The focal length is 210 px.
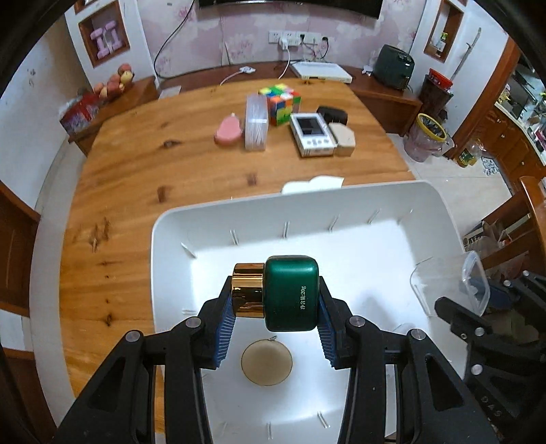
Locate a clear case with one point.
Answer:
(256,123)

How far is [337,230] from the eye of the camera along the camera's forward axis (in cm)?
25.2

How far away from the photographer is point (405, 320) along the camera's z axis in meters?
0.206

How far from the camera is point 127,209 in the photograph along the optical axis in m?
0.258

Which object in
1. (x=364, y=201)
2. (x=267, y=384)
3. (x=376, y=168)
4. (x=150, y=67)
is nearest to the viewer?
(x=267, y=384)

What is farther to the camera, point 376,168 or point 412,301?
point 376,168

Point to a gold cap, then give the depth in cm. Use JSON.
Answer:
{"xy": [248, 290], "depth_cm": 8.9}

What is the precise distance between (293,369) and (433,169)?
5.345 ft

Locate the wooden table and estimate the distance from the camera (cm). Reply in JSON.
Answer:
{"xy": [137, 164], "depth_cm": 29.3}

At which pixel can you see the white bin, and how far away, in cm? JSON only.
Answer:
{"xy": [171, 232], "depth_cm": 18.1}

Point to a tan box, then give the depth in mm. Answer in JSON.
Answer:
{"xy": [344, 138], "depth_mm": 293}

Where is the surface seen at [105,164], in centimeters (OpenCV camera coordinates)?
(-32.6, -12.4, 29.5)

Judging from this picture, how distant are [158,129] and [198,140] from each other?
11.0 cm

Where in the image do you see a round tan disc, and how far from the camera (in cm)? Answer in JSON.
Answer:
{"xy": [267, 362], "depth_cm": 17.7}

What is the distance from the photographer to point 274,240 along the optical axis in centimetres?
24.4

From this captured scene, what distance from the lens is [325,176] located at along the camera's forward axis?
28.9cm

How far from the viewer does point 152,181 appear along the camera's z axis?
278mm

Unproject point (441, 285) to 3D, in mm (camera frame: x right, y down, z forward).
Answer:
(207, 69, 189)

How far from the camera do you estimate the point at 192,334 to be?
0.067 m

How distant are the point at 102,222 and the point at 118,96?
1.000 metres

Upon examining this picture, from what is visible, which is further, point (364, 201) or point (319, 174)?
point (319, 174)

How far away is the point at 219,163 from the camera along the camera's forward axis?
293 millimetres

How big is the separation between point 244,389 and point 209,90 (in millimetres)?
542
